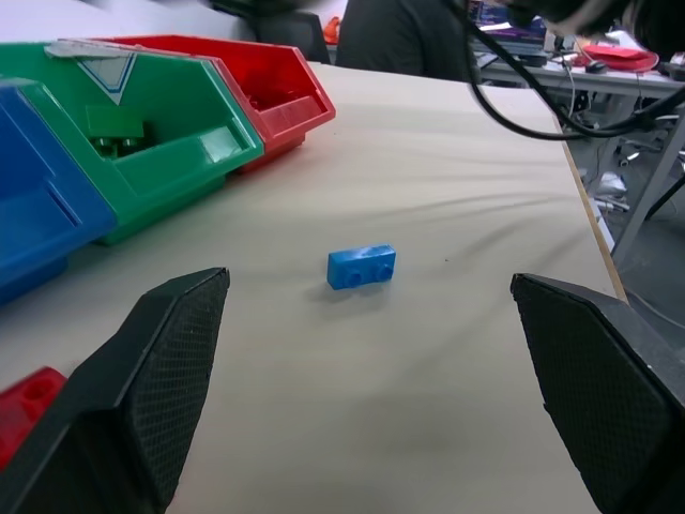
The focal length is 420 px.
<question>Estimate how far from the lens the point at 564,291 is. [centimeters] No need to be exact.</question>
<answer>Estimated at 8 centimeters.</answer>
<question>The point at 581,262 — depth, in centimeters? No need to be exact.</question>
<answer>Looks like 23 centimeters.</answer>
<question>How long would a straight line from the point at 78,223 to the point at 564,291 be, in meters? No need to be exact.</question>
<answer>Just about 0.17 meters.</answer>
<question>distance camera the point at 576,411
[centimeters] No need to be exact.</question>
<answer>The camera is 8 centimeters from the point at 576,411.</answer>
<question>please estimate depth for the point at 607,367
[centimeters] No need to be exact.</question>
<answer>Estimated at 7 centimeters.</answer>
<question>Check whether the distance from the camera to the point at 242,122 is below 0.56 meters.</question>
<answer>yes</answer>
